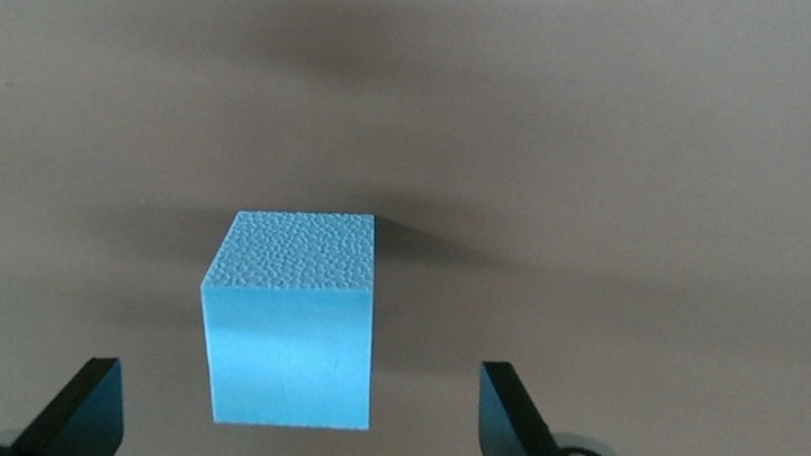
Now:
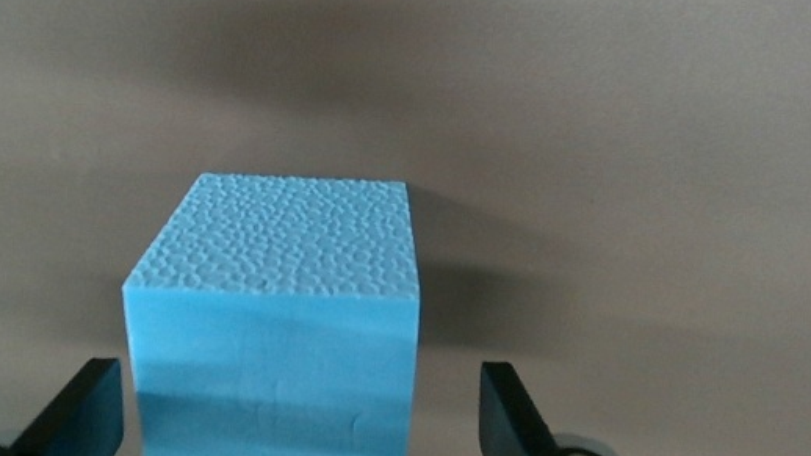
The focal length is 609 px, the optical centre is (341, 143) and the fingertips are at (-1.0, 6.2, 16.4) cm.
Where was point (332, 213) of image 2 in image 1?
[324, 238]
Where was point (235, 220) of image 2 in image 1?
[263, 243]
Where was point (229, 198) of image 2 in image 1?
[258, 228]
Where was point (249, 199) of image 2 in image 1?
[271, 229]
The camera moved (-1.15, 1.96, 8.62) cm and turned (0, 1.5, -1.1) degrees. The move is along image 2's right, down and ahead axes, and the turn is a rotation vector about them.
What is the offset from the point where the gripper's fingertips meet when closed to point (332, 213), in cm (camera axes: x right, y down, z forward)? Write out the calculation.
Match in image 1: (324, 238)
Lens distortion: small
Corrected for the turn = (324, 238) rotated by (0, -1.5, 1.1) degrees = (306, 238)
Shift in x = 306 - 332 = -26 px
Pixels from centre = 306 - 341 = -35 px
Depth = (focal length * move right - pixels from centre * move ahead) / shift = (609 * (-1.15) - (-35) * 8.62) / (-26) = (-700.35 - (-301.7)) / (-26) = -398.65 / (-26) = 15.3 cm
Right of the camera = (x - centre x) * depth / focal length = (332 - 341) * 15.3 / 609 = -0.2 cm
Down from the camera = (y - centre y) * depth / focal length = (213 - 143) * 15.3 / 609 = 1.8 cm
From the fingertips = (right, down, depth) - fingertips = (-0.2, 1.8, 15.3) - (-1.0, 6.2, 16.4) = (0.8, -4.4, -1.1) cm
Between the fingers? no
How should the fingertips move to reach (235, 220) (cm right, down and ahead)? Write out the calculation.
Match in image 1: (263, 243)
Lens distortion: small
Corrected for the turn = (263, 243) rotated by (0, -1.5, 1.1) degrees = (245, 242)
Shift in y = 242 - 220 = 22 px
Pixels from centre = 242 - 143 = 99 px
Depth = (focal length * move down - pixels from centre * move ahead) / shift = (609 * 1.96 - 99 * 8.62) / 22 = (1193.64 - 853.38) / 22 = 340.26 / 22 = 15.5 cm
Right of the camera = (x - centre x) * depth / focal length = (235 - 341) * 15.5 / 609 = -2.7 cm
Down from the camera = (y - centre y) * depth / focal length = (220 - 143) * 15.5 / 609 = 2.0 cm
From the fingertips = (right, down, depth) - fingertips = (-2.7, 2.0, 15.5) - (-1.0, 6.2, 16.4) = (-1.7, -4.2, -0.9) cm
Between the fingers? no
